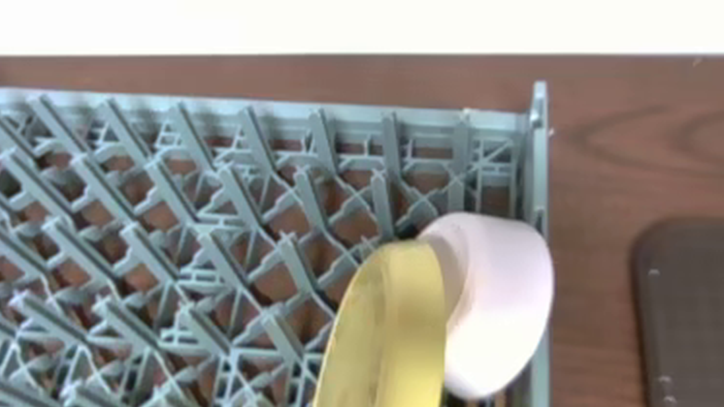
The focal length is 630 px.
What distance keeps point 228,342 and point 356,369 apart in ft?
0.496

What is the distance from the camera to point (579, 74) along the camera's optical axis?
582 millimetres

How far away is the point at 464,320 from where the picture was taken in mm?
340

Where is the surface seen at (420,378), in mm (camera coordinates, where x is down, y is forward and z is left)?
(72, 255, -24)

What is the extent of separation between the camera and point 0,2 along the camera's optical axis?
616mm

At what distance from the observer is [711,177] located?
0.505 m

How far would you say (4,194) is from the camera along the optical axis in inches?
22.03

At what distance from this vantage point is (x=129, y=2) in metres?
0.602

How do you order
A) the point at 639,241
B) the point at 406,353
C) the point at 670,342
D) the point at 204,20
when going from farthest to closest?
1. the point at 204,20
2. the point at 639,241
3. the point at 670,342
4. the point at 406,353

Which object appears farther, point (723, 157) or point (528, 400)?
point (723, 157)

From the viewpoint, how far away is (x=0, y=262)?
0.526 m

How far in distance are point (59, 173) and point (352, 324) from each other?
340mm

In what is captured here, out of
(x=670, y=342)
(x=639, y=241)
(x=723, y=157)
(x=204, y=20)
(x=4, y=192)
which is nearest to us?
(x=670, y=342)

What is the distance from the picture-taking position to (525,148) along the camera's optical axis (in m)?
0.464

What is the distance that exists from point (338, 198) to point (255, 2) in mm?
200

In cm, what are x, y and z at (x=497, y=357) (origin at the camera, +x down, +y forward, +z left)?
(8.6, 34.2, -7.6)

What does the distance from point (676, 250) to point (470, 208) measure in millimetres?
166

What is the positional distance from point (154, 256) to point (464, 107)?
29.3 centimetres

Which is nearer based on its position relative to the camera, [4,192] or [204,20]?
[4,192]

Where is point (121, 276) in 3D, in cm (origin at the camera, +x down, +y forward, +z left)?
(5.8, 51.1, 18.5)

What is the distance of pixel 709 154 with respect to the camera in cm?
51.8

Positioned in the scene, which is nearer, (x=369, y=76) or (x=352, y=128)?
(x=352, y=128)

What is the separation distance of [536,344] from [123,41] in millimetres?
498
